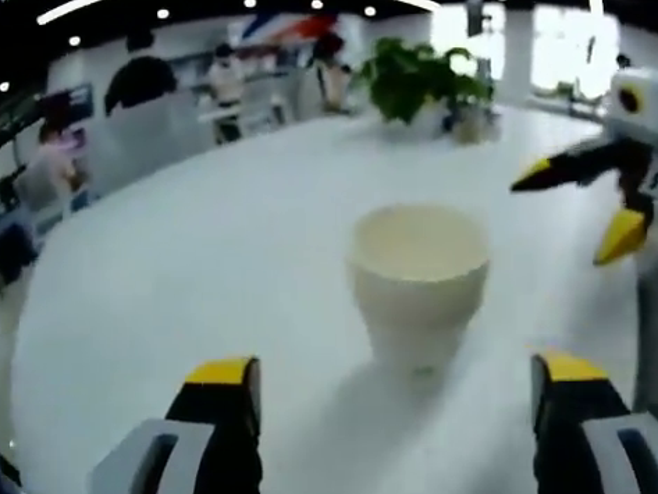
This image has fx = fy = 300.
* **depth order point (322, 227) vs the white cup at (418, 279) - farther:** point (322, 227)
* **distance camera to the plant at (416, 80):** 0.63m
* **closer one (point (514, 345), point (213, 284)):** point (514, 345)
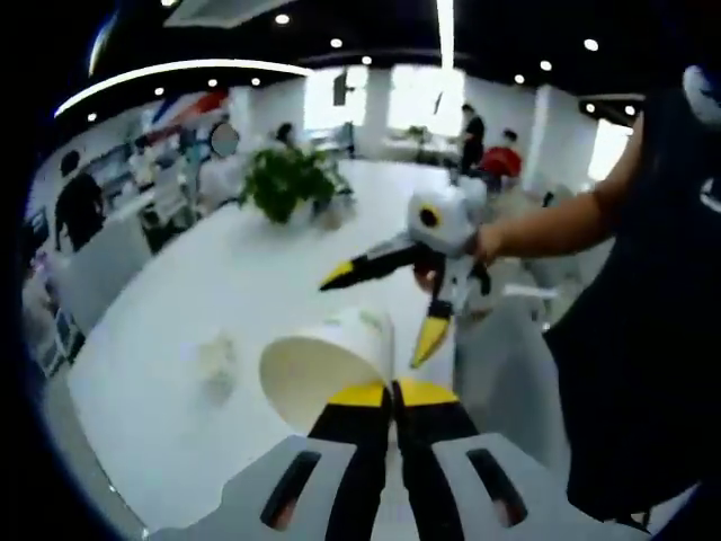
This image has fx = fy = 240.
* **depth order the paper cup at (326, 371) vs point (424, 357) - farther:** point (424, 357)
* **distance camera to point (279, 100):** 4.28m
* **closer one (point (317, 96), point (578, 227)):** point (578, 227)
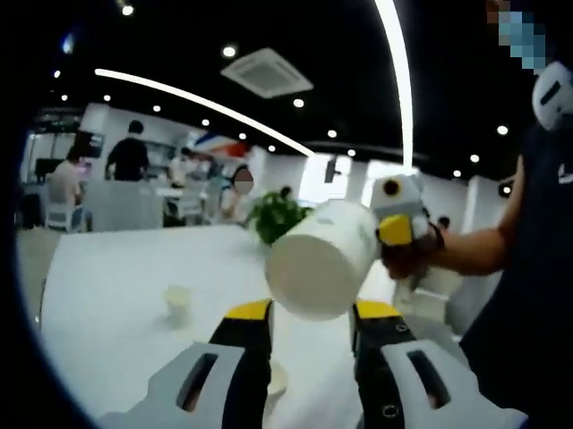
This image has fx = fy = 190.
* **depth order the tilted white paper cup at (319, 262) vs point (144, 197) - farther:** point (144, 197)
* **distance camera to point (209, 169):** 4.82m
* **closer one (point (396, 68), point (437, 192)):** point (396, 68)
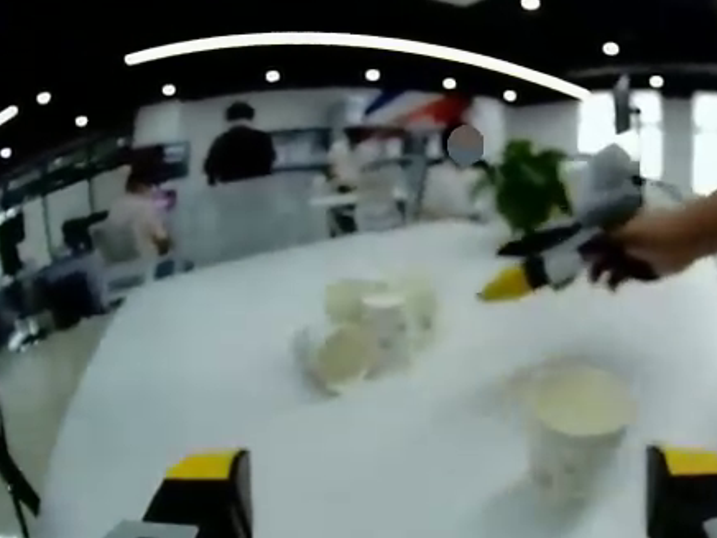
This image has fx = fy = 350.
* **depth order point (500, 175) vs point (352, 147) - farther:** point (352, 147)
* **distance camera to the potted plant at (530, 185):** 0.72m
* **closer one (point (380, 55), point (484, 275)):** point (484, 275)
